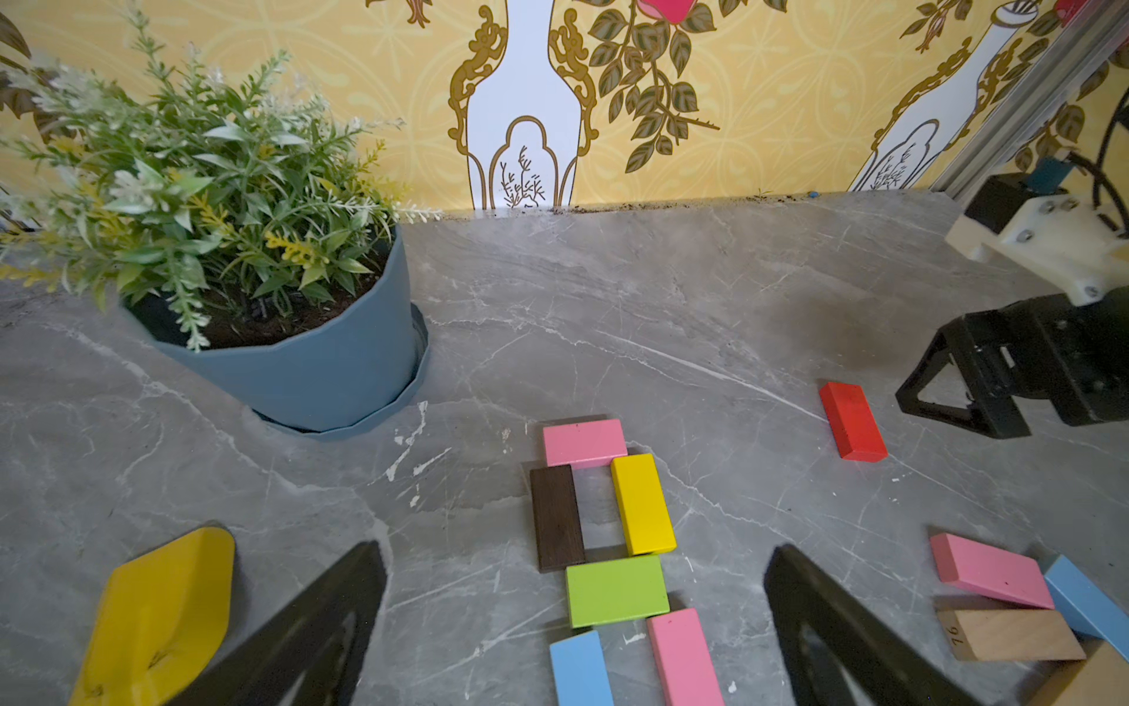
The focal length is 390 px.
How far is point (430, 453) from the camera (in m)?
0.290
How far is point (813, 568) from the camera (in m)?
0.082
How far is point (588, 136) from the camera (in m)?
0.450
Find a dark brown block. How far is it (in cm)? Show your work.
Location: (554, 515)
Edge pixels: (533, 520), (579, 515)
Apparent size = √((579 - 533)² + (520 - 515)²) = 46 px
Actual size ≈ 3.0 cm
Depth = focal length × actual size / apparent size = 390 × 3.0 / 46 = 25.4 cm
